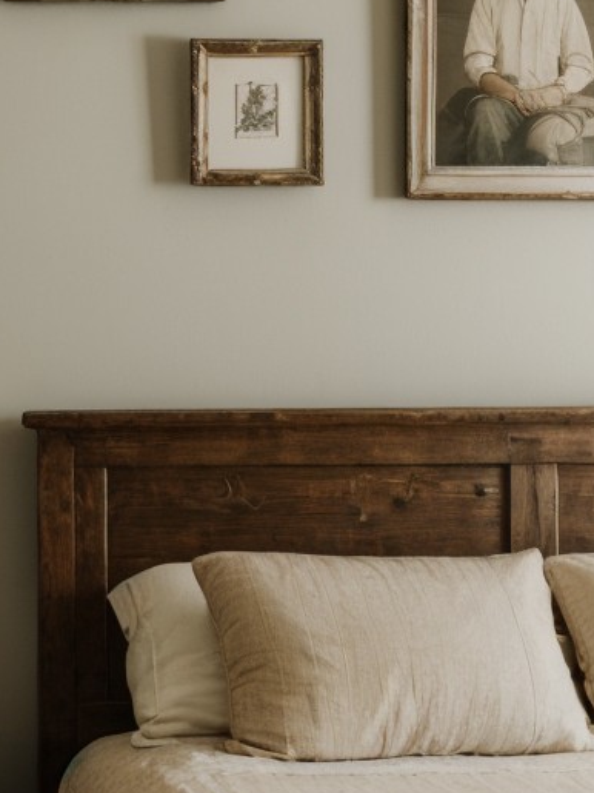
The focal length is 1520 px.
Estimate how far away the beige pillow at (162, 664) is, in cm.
254.3
